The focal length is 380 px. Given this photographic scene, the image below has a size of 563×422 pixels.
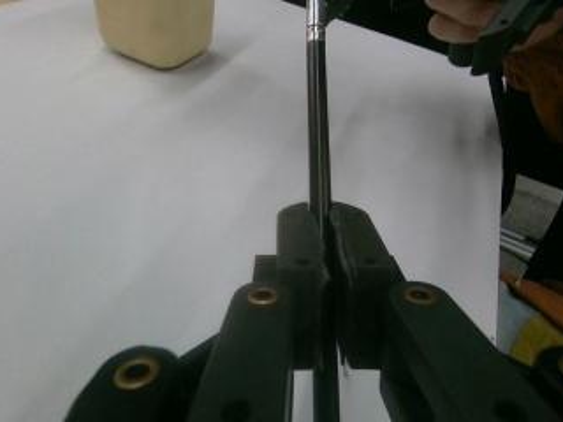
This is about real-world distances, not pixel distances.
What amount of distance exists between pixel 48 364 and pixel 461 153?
0.339 metres

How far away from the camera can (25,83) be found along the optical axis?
0.291m

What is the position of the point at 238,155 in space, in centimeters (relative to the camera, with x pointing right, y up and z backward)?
(-3.1, 4.0, -27.9)

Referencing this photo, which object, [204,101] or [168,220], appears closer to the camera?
[168,220]

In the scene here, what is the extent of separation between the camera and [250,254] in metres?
0.218

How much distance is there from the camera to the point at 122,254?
0.202 metres

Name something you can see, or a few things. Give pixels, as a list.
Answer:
- brush handle (315, 132)

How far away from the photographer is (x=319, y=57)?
10.2cm

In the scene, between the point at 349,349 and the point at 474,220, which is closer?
the point at 349,349

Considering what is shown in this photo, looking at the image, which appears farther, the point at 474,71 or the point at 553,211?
the point at 553,211

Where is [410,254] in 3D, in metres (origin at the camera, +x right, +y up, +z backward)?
(0.082, -0.027, -0.242)

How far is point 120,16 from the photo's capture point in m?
0.313

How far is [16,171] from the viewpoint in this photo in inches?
8.98

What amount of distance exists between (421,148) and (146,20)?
25.3cm

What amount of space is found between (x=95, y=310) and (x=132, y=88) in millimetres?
204

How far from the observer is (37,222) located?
0.205 meters

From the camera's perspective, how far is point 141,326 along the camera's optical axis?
0.579 feet
